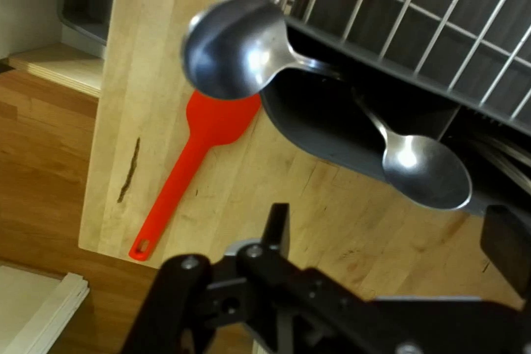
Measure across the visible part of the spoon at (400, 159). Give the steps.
Actual size ~ 2.9 cm
Endpoints: (388, 181), (416, 135)
Size in the image = sqrt((416 - 388)**2 + (181 - 135)**2) = 54 px
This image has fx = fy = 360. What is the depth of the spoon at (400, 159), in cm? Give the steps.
Depth = focal length * actual size / size in the image = 360 * 2.9 / 54 = 19.3 cm
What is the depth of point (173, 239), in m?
0.404
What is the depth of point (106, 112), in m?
0.330
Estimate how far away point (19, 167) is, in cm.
134.8
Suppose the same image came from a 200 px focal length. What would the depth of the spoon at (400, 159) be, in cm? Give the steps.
Depth = focal length * actual size / size in the image = 200 * 2.9 / 54 = 10.7 cm
